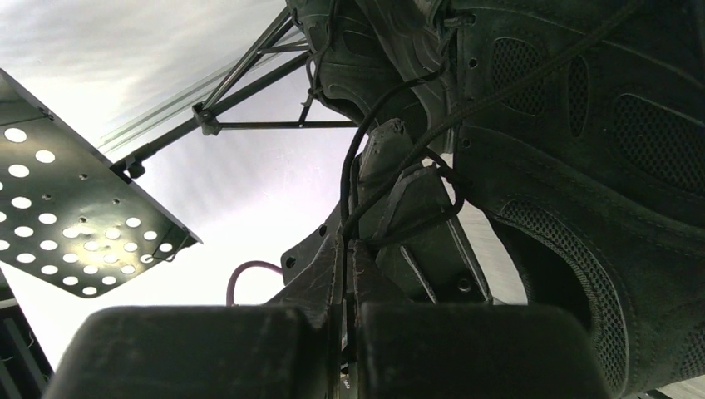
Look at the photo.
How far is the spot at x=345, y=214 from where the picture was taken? 16.5 cm
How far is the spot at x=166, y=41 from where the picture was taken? 65.1 cm
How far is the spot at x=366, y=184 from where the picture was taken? 15.4 cm
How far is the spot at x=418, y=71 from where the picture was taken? 29.0 cm
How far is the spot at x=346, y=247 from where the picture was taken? 12.6 cm
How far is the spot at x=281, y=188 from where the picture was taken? 84.3 cm
